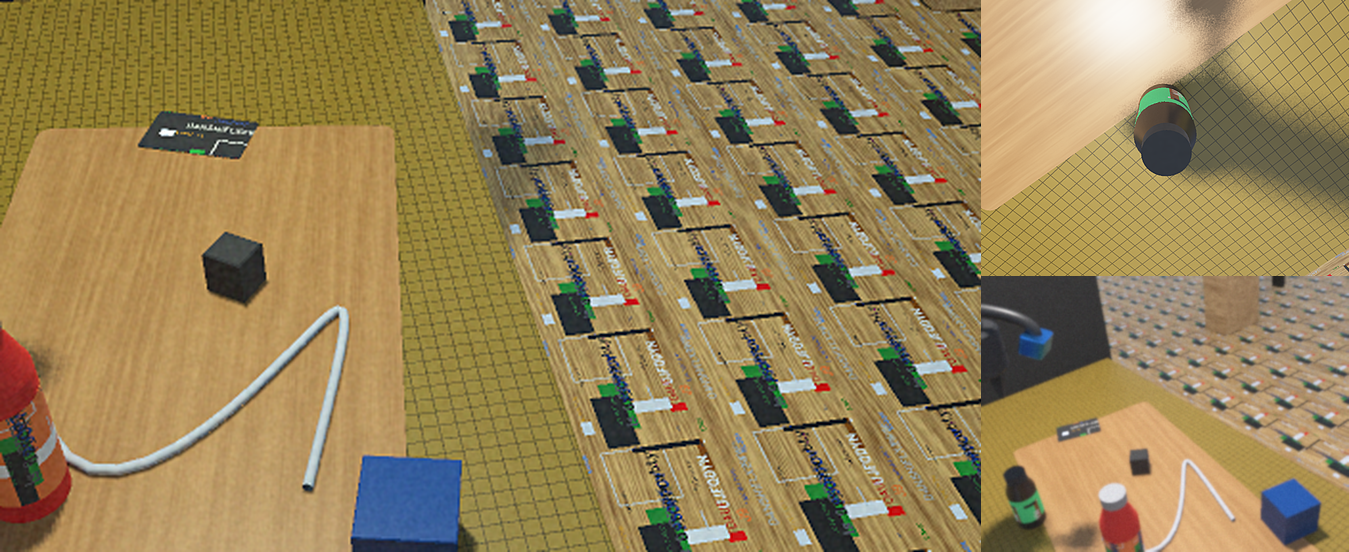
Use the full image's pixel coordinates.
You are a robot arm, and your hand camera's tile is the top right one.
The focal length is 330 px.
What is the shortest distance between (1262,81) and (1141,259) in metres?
0.216

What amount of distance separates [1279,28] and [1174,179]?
15.9 centimetres

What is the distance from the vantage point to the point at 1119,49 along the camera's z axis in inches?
10.30

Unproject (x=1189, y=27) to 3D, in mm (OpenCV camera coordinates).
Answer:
(20, -87, 257)

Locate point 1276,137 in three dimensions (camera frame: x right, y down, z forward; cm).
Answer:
(10.1, 0.0, 29.6)

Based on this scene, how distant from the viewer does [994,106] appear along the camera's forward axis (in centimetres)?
27.6

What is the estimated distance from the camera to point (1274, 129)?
29.3 cm

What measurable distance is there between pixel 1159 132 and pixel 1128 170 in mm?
126

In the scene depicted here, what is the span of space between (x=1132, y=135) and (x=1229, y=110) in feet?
0.291

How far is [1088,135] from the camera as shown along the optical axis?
288 mm

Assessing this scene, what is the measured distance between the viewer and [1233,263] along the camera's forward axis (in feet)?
1.145

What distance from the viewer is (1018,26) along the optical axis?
0.830ft

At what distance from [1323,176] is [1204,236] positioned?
5.14 inches

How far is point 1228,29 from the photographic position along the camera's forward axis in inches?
10.16

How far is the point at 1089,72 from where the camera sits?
0.268 meters

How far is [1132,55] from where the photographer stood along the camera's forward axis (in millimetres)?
263

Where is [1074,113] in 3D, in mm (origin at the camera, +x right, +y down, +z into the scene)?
(-79, -21, 280)
